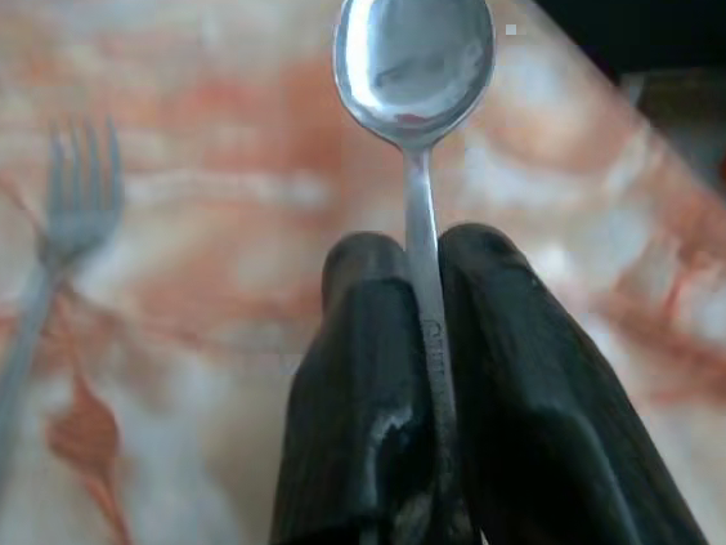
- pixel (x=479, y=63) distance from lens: 122 mm
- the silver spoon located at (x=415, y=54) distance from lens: 123 mm
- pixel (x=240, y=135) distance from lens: 183 mm
